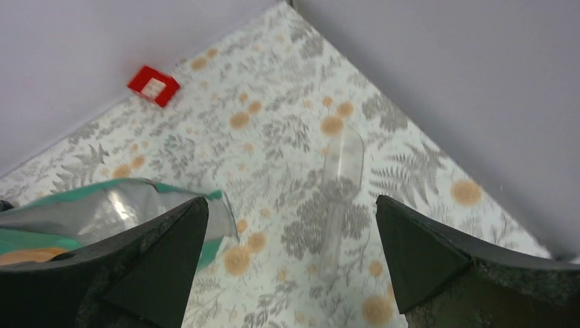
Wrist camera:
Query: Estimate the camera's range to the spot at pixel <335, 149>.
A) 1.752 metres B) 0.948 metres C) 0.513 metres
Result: C) 0.513 metres
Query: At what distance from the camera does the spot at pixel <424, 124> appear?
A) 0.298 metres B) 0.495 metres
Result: B) 0.495 metres
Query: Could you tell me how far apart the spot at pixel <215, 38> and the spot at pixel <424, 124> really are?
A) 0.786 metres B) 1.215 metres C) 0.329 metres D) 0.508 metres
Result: D) 0.508 metres
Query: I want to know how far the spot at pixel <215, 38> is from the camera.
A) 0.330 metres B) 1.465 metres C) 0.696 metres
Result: C) 0.696 metres
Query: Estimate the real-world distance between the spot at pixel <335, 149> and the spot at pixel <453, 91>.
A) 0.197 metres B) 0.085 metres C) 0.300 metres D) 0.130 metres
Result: A) 0.197 metres
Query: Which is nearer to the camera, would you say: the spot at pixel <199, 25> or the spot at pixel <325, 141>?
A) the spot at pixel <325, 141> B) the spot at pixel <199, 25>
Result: A) the spot at pixel <325, 141>
